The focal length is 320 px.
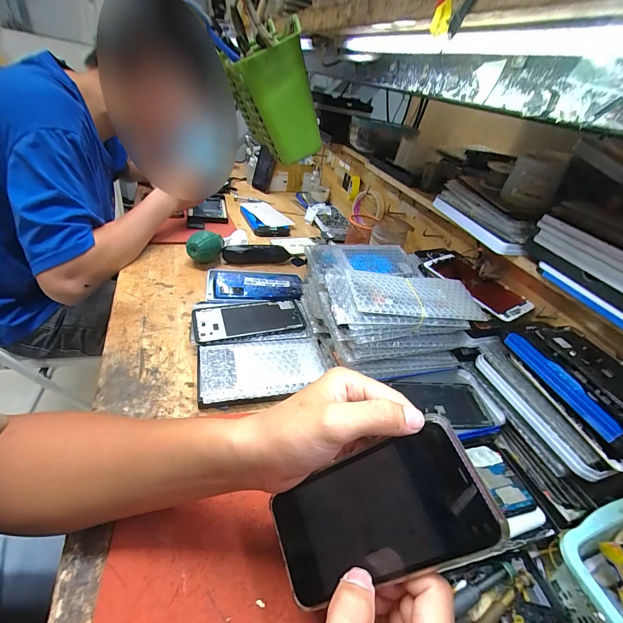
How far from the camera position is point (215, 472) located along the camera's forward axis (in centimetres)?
22.2

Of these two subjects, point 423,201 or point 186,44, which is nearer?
point 423,201

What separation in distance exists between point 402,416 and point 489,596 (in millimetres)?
216

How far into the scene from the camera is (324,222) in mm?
855

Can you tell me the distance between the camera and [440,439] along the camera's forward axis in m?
0.20

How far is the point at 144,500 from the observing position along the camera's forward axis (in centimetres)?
23.6

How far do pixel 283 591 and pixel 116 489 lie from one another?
0.512 ft

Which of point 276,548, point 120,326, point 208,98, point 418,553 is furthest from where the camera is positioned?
point 208,98

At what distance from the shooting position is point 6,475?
236mm

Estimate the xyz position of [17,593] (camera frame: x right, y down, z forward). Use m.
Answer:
(-0.328, 0.315, 0.354)

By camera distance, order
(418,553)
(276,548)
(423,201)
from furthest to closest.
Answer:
(423,201) → (276,548) → (418,553)

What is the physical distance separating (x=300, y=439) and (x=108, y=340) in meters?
0.36

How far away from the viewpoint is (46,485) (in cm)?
23.2

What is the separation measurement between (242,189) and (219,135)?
16.0 cm

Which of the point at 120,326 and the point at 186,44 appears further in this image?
the point at 186,44

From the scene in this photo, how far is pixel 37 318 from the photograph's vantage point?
24.68 inches

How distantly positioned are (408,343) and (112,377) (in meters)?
0.36

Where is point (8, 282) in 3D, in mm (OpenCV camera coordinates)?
(-552, -54, 578)

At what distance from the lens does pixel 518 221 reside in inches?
14.85

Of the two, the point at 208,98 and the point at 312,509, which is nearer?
the point at 312,509

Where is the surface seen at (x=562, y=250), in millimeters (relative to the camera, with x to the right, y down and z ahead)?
(264, -64, 335)

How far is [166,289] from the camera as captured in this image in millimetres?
537

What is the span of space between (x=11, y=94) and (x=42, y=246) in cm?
22.0
